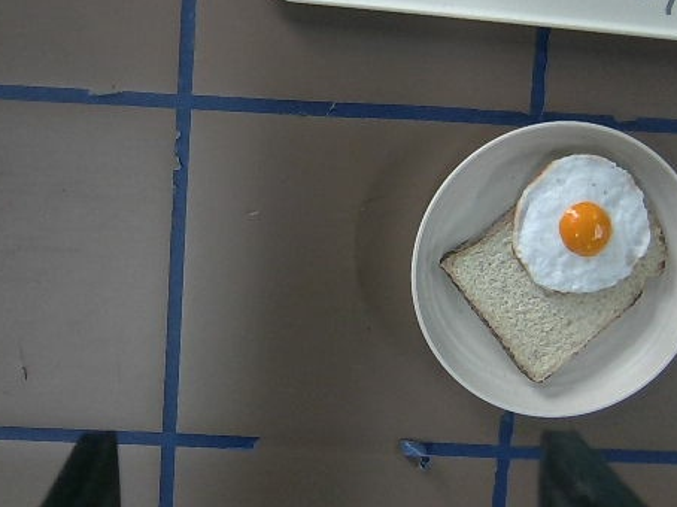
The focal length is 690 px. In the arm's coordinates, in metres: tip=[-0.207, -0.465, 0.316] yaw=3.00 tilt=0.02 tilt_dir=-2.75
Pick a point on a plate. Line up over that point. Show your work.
Plate: pixel (641, 340)
Going straight down, the gripper lands at: (279, 239)
Gap right in the image ~ 0.250 m
Gap up in the image ~ -0.073 m
Image right, in the arm's axes = (cos(yaw), sin(yaw)) = (cos(3.00), sin(3.00)) = (-0.990, 0.141)
Image up, in the arm's axes = (-sin(yaw), cos(yaw)) = (-0.141, -0.990)
Move = gap right * image right + gap up * image up = 0.250 * (-0.990, 0.141) + (-0.073) * (-0.141, -0.990) = (-0.237, 0.108) m
Goal = tip + move = (-0.207, -0.465) + (-0.237, 0.108) = (-0.444, -0.357) m
Length of the move = sqrt((-0.237)**2 + 0.108**2) = 0.260 m
Lined up before the move (within 0.02 m)? 0.260 >= 0.02, so no
